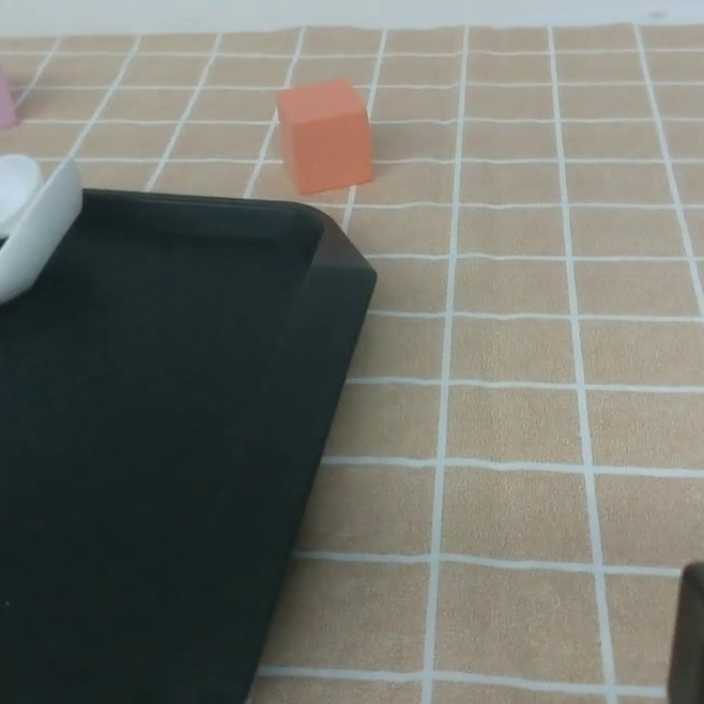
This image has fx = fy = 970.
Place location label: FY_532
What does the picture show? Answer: A black tray with a white object at its edge sits on a tan cloth with white grid lines, with an orange cube behind it and part of a pink object at the far left.
Would the orange cube near 324,135 go between two walls 80 millimeters apart? Reply YES or NO. Answer: YES
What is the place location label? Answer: The place location label is FY_532.
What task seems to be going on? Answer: Possibly tabletop pick-and-place.
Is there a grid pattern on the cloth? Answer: Yes, the cloth has a grid of pale lines.
